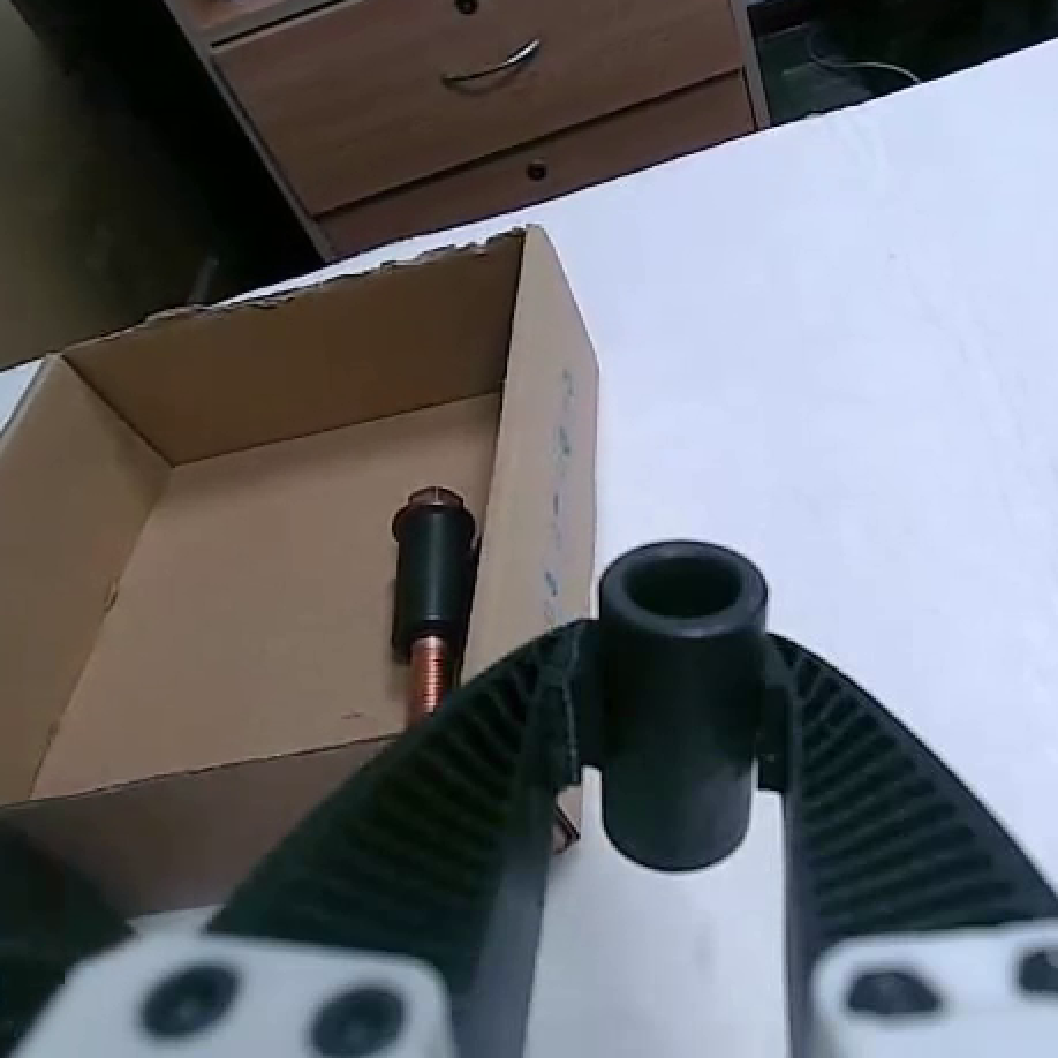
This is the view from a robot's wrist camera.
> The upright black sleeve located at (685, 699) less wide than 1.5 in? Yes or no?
Yes
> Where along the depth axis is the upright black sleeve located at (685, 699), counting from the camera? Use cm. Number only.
11.8
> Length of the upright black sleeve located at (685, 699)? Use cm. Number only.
4.4
